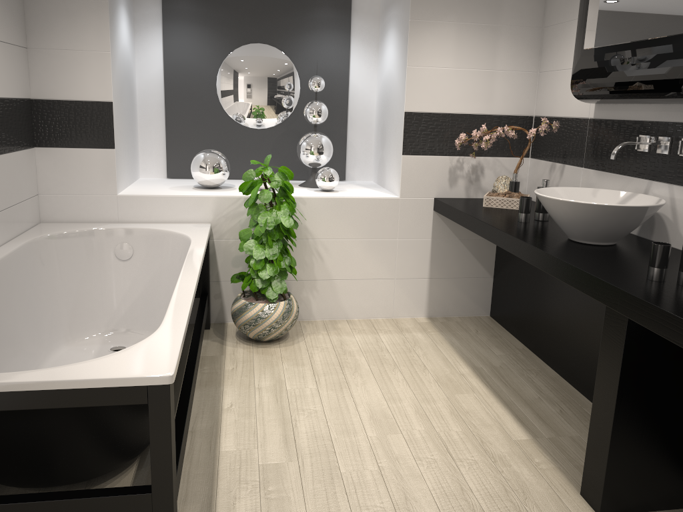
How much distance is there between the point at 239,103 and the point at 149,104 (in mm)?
654

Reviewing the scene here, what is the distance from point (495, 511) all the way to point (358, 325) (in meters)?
1.89

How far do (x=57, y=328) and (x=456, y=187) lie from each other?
2.59 m

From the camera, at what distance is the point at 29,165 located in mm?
3399

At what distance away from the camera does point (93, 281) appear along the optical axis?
3.49 meters

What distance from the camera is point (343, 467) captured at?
93.9 inches

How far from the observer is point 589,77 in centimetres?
293

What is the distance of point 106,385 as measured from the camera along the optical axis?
1.61m

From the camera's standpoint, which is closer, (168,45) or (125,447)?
(125,447)

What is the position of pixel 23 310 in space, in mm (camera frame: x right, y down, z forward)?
(-1591, 369, 2953)

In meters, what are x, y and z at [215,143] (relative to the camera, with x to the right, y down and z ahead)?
(-0.95, -0.70, 4.44)

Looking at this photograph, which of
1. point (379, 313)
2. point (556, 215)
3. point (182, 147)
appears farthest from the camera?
point (182, 147)

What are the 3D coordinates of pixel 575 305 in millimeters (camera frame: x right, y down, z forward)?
(1241, 363, 3139)

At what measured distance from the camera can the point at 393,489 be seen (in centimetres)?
225

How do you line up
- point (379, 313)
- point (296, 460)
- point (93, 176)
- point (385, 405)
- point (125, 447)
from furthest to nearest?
point (379, 313), point (93, 176), point (385, 405), point (296, 460), point (125, 447)

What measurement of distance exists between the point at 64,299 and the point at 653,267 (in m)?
2.98

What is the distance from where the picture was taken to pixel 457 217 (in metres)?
3.52

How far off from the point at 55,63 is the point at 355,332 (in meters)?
2.41

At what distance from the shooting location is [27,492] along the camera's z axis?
217cm

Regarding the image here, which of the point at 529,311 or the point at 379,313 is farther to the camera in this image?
the point at 379,313

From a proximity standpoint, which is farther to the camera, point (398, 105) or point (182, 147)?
point (182, 147)

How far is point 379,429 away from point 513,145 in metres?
2.20

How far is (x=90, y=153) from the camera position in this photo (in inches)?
139
